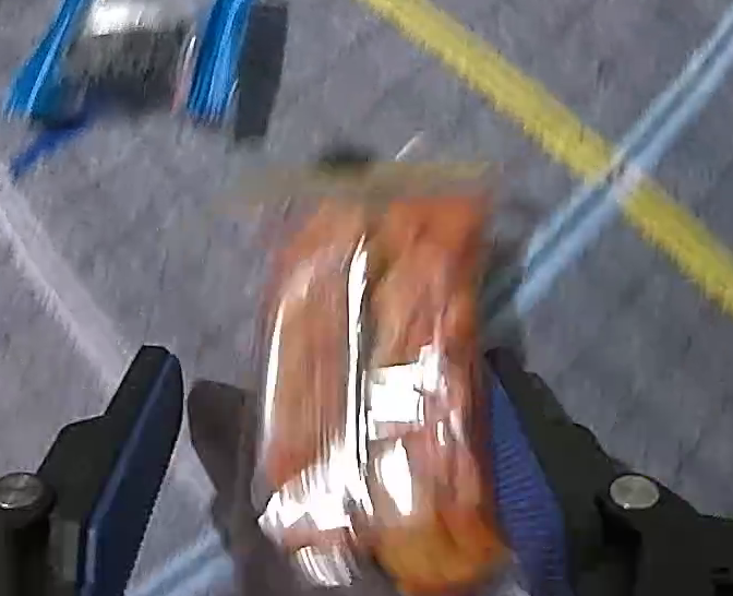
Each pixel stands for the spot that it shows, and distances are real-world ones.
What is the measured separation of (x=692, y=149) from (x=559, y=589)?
0.111 m

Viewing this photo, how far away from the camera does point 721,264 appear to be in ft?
0.443

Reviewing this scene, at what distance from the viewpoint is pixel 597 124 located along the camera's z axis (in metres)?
0.146

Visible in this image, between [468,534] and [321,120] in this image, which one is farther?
[321,120]

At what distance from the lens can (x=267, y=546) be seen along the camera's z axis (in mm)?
126

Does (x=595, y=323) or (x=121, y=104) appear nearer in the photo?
(x=595, y=323)

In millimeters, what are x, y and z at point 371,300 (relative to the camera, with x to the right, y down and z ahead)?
(1, 1, 121)

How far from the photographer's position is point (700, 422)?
0.415 feet

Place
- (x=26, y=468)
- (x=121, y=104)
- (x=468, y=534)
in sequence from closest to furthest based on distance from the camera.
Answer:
(x=468, y=534) < (x=26, y=468) < (x=121, y=104)

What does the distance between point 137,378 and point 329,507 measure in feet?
0.126

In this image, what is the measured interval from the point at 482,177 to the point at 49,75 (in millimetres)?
109

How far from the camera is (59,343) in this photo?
140 millimetres

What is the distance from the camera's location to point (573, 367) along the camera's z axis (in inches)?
5.20

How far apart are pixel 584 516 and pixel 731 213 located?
0.306 ft

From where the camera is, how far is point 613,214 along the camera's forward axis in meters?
0.140

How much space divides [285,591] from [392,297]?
0.062m

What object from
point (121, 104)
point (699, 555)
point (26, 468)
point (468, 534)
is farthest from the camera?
point (121, 104)

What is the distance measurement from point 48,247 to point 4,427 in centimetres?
4.4

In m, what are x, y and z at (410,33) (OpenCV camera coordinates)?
(0.011, -0.064, 0.155)

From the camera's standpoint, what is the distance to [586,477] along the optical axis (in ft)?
0.279

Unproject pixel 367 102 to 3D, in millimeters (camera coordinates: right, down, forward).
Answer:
(0, -45, 151)

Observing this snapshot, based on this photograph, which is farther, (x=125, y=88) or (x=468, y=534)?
(x=125, y=88)

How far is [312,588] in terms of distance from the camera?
0.406ft
